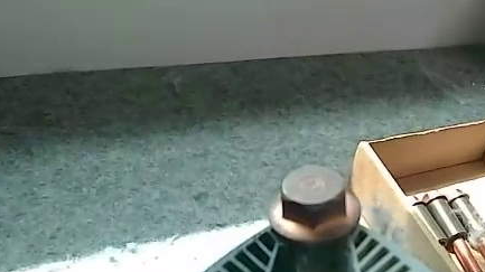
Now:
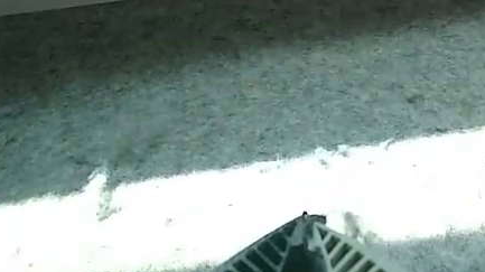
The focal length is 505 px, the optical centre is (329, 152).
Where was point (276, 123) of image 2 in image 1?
[67, 222]
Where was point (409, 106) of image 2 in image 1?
[194, 203]
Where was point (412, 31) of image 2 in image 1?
[203, 132]
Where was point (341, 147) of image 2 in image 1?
[129, 244]
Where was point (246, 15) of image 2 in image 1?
[42, 108]
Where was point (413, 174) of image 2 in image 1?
[194, 266]
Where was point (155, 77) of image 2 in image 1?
out of view
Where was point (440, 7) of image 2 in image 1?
[229, 109]
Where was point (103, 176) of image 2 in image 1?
out of view
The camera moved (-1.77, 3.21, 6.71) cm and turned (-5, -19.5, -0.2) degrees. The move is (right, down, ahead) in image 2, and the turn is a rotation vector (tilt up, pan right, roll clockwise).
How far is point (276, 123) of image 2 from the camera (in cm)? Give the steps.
Match in image 1: (67, 222)
Lens distortion: small
With the camera's turn undone = (67, 222) rotated by (5, 19.5, 0.2) degrees = (260, 172)
Shift in y = 172 - 123 = 49 px
Pixels from centre = 172 - 152 = 20 px
Depth = (focal length × move down - pixels from centre × move ahead) / shift = (505 × 3.21 - 20 × 6.71) / 49 = (1621.05 - 134.2) / 49 = 1486.85 / 49 = 30.3 cm
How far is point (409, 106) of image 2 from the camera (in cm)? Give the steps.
Match in image 1: (194, 203)
Lens distortion: small
With the camera's turn undone = (194, 203) rotated by (5, 19.5, 0.2) degrees = (369, 157)
Shift in y = 157 - 106 = 51 px
Pixels from centre = 157 - 152 = 5 px
Depth = (focal length × move down - pixels from centre × move ahead) / shift = (505 × 3.21 - 5 × 6.71) / 51 = (1621.05 - 33.55) / 51 = 1587.5 / 51 = 31.1 cm
